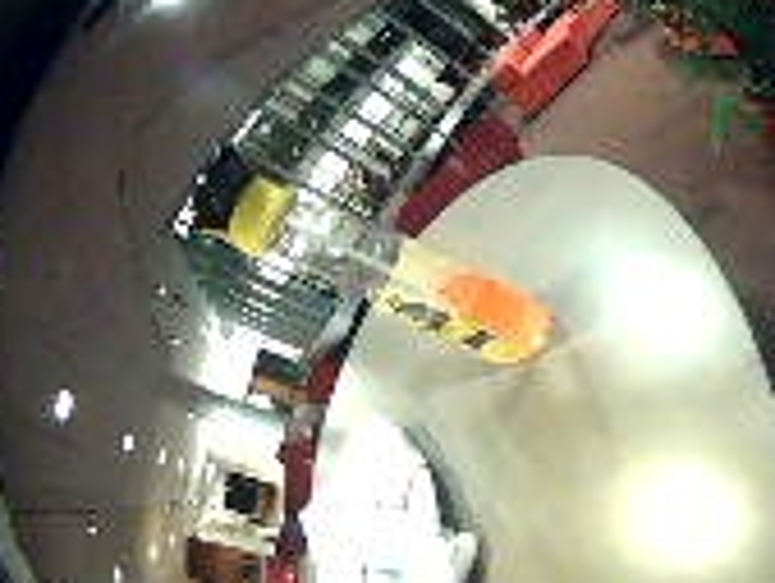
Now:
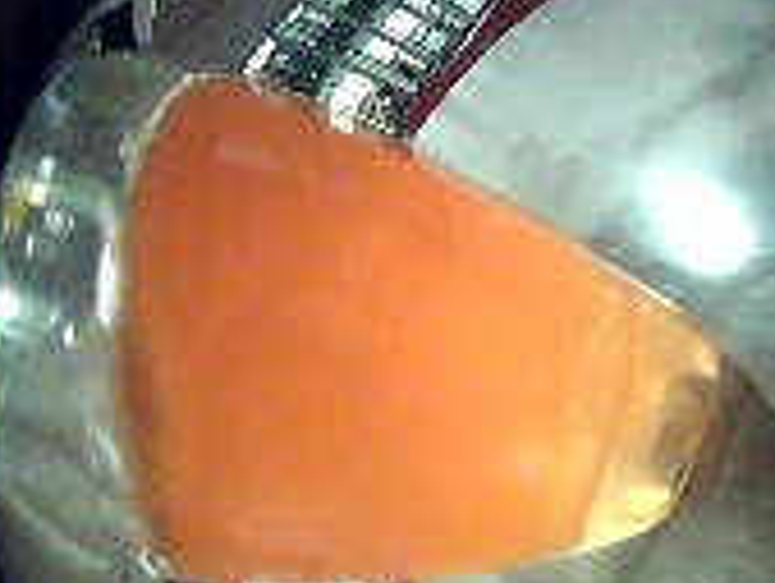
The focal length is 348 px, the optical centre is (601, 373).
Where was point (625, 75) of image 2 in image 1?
[519, 240]
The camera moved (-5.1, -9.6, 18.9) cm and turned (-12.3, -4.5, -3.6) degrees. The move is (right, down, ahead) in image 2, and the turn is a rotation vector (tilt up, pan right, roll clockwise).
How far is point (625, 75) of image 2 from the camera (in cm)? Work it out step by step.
Same point in image 1: (519, 240)
Lens distortion: too large to triangulate
Depth ≈ 8.9 cm
